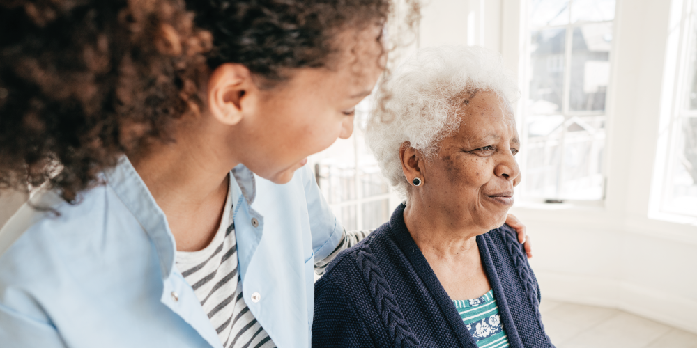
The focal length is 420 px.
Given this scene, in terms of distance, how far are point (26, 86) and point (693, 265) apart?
366cm

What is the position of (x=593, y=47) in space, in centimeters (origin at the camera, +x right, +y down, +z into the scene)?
(187, -96, 320)

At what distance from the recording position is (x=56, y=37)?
521 mm

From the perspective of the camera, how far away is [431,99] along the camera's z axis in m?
1.30

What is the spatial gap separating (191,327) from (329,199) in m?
2.38

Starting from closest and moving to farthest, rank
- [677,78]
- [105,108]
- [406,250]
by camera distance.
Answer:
[105,108], [406,250], [677,78]

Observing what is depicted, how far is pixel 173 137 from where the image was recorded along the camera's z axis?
0.69 meters

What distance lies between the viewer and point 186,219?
83cm

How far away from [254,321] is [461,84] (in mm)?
899

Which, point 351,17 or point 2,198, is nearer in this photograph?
point 351,17

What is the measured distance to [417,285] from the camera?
1.25m

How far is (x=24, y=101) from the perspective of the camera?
1.82 feet

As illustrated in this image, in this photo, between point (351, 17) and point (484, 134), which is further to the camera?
point (484, 134)

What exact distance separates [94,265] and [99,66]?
1.07 feet

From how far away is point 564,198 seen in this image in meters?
3.47

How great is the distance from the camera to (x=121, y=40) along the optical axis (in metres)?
0.54

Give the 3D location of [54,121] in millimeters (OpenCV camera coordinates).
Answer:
(-416, -74, 593)

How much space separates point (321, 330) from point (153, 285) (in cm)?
62

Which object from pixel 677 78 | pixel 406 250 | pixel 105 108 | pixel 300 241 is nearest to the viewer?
pixel 105 108

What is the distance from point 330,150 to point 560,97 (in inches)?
75.8

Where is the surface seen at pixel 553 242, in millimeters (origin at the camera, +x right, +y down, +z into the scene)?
(1655, 555, 3396)

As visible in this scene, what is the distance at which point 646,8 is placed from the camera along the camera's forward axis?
2.89 meters

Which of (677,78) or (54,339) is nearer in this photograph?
(54,339)
